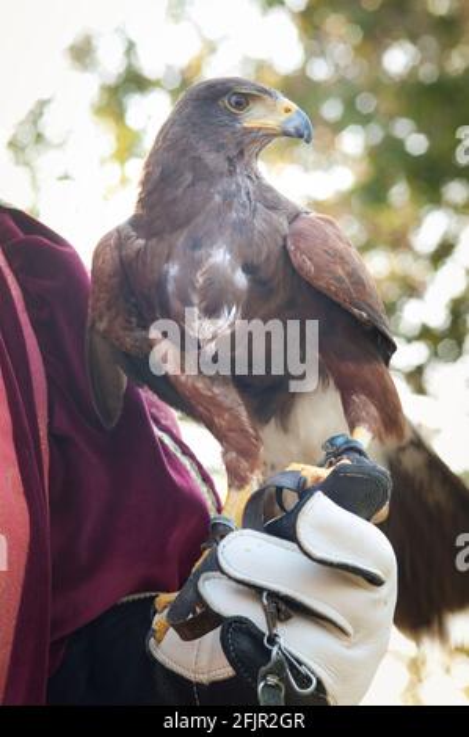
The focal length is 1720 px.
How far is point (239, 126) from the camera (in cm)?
108.9
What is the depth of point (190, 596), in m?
1.012
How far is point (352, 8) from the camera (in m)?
1.175
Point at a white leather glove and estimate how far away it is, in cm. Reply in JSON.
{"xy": [312, 596], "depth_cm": 98.1}
